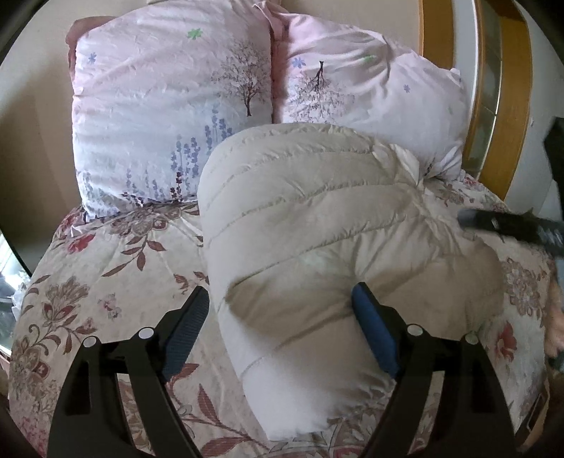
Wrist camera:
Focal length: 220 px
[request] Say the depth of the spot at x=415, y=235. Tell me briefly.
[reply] Close to 5.8in.
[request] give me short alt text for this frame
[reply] Robot gripper handling quilted fabric on a bed
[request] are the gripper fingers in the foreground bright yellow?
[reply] No, they're black.
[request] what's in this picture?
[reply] Black gripper fingers are at a cream quilted item lying on a floral bedspread, with two patterned pillows behind it and part of another black gripper at the right.
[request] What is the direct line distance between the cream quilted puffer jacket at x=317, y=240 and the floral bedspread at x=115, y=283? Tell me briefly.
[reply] approx 10.0in
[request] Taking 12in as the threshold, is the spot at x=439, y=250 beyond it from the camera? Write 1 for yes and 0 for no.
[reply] 0
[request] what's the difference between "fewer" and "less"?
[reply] "Fewer" goes with things you can count, while "less" goes with amounts you can't.
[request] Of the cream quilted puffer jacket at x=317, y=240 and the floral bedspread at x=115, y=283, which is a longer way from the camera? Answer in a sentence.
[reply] The floral bedspread is further.
